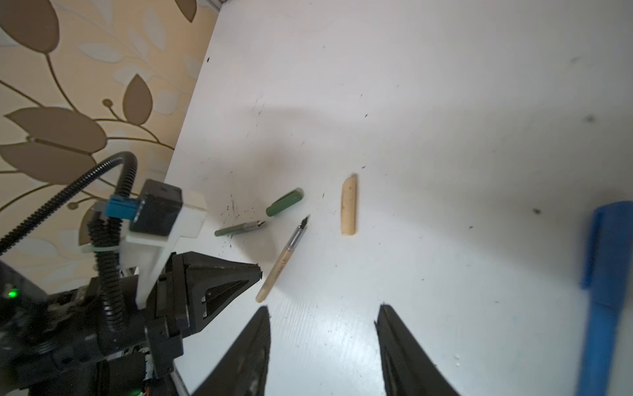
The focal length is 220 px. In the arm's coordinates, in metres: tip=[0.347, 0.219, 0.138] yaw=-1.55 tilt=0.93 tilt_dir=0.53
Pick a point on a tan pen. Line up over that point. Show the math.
Tan pen: at (295, 238)
Spot straight below the gripper: (400, 291)
Gap right in the image ≈ -0.124 m
Gap up in the image ≈ 0.052 m
Image right, in the arm's axes = (cos(yaw), sin(yaw)) = (cos(-1.55), sin(-1.55)) = (0.021, -1.000)
Image up, in the arm's axes = (-sin(yaw), cos(yaw)) = (1.000, 0.021)
Move = gap right × image right + gap up × image up = -0.124 × (0.021, -1.000) + 0.052 × (1.000, 0.021) = (0.049, 0.125) m
New position = tip + move = (0.347, 0.219) + (0.049, 0.125) = (0.396, 0.344) m
Length of the move = √(0.049² + 0.125²) = 0.134 m
Lined up to begin with (within 0.02 m)? 0.134 ≥ 0.02, so no
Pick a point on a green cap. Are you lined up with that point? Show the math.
Green cap: at (293, 197)
Spot straight below the gripper: (400, 291)
Gap right in the image ≈ -0.120 m
Gap up in the image ≈ 0.099 m
Image right, in the arm's axes = (cos(yaw), sin(yaw)) = (cos(-1.55), sin(-1.55)) = (0.021, -1.000)
Image up, in the arm's axes = (-sin(yaw), cos(yaw)) = (1.000, 0.021)
Move = gap right × image right + gap up × image up = -0.120 × (0.021, -1.000) + 0.099 × (1.000, 0.021) = (0.096, 0.122) m
New position = tip + move = (0.347, 0.219) + (0.096, 0.122) = (0.443, 0.341) m
Length of the move = √(0.096² + 0.122²) = 0.155 m
Lined up (within 0.02 m)? 0.155 ≥ 0.02, so no
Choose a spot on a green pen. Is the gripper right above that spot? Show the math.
Green pen: at (251, 226)
Spot straight below the gripper: (400, 291)
Gap right in the image ≈ -0.201 m
Gap up in the image ≈ 0.072 m
Image right, in the arm's axes = (cos(yaw), sin(yaw)) = (cos(-1.55), sin(-1.55)) = (0.021, -1.000)
Image up, in the arm's axes = (-sin(yaw), cos(yaw)) = (1.000, 0.021)
Move = gap right × image right + gap up × image up = -0.201 × (0.021, -1.000) + 0.072 × (1.000, 0.021) = (0.068, 0.203) m
New position = tip + move = (0.347, 0.219) + (0.068, 0.203) = (0.415, 0.422) m
Length of the move = √(0.068² + 0.203²) = 0.214 m
Lined up (within 0.02 m)? 0.214 ≥ 0.02, so no
